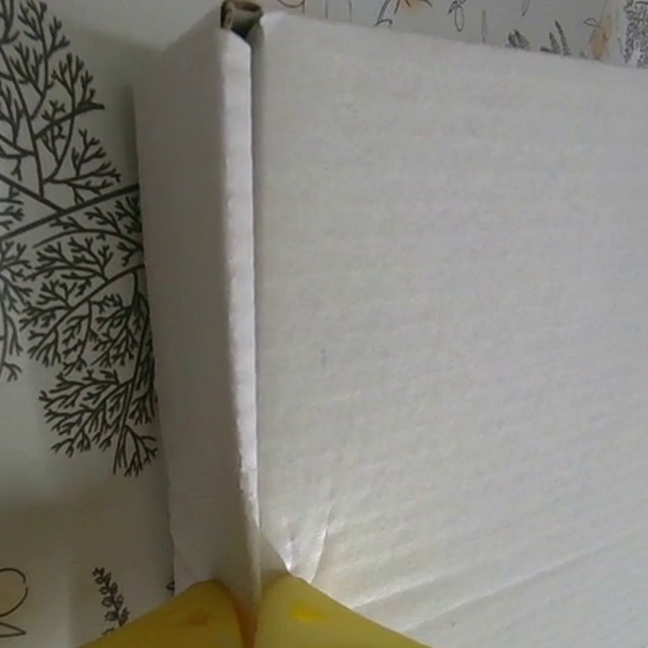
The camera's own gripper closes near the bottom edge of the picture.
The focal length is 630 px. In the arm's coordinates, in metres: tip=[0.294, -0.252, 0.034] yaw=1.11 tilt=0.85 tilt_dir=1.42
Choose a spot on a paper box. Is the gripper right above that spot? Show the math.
Paper box: at (448, 266)
Where the gripper would land: (154, 569)
Gap right in the picture ≈ 0.031 m
Gap up in the picture ≈ 0.050 m
Picture right, in the arm's axes = (cos(yaw), sin(yaw)) = (cos(1.11), sin(1.11)) = (0.445, 0.896)
Picture up, in the arm's axes = (-sin(yaw), cos(yaw)) = (-0.896, 0.445)
Move = gap right · picture right + gap up · picture up = 0.031 · (0.445, 0.896) + 0.050 · (-0.896, 0.445) = (-0.031, 0.050) m
Target = tip + move = (0.294, -0.252) + (-0.031, 0.050) = (0.263, -0.202) m
Length of the move = √((-0.031)² + 0.050²) = 0.059 m
Lined up (within 0.02 m)? 0.059 ≥ 0.02, so no
